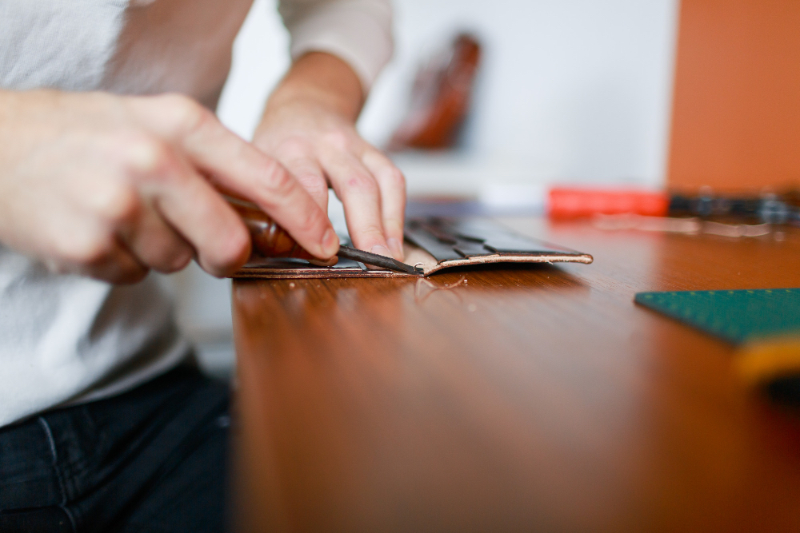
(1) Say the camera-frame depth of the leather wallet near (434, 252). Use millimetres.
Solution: ~363mm
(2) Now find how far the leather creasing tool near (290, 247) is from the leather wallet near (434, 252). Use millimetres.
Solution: ~82mm
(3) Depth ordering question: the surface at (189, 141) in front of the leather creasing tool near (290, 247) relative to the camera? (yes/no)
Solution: yes
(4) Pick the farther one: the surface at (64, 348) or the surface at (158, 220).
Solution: the surface at (64, 348)
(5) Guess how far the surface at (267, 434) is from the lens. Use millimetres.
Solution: ~180mm
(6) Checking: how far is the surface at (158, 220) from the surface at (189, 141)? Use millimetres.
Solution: ~36mm
